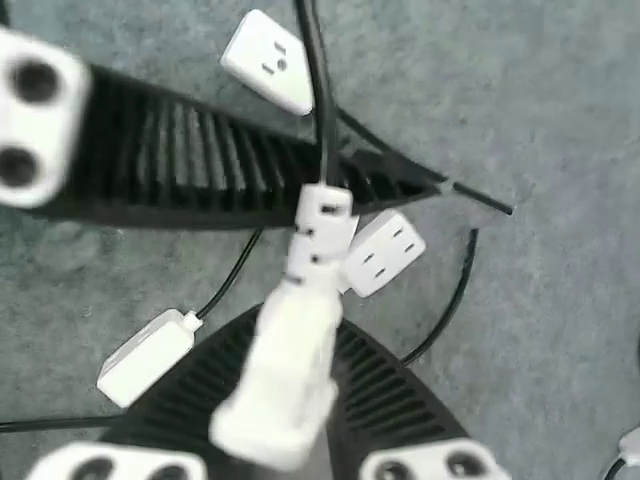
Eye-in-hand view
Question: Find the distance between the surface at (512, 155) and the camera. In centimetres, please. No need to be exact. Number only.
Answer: 29

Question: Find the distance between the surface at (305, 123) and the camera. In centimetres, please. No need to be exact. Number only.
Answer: 25

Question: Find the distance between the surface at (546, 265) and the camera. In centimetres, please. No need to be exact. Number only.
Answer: 31

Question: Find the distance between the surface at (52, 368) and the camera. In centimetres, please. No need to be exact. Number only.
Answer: 24

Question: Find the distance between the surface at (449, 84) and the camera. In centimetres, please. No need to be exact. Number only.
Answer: 27

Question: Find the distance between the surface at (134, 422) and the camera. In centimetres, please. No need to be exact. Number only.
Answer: 8

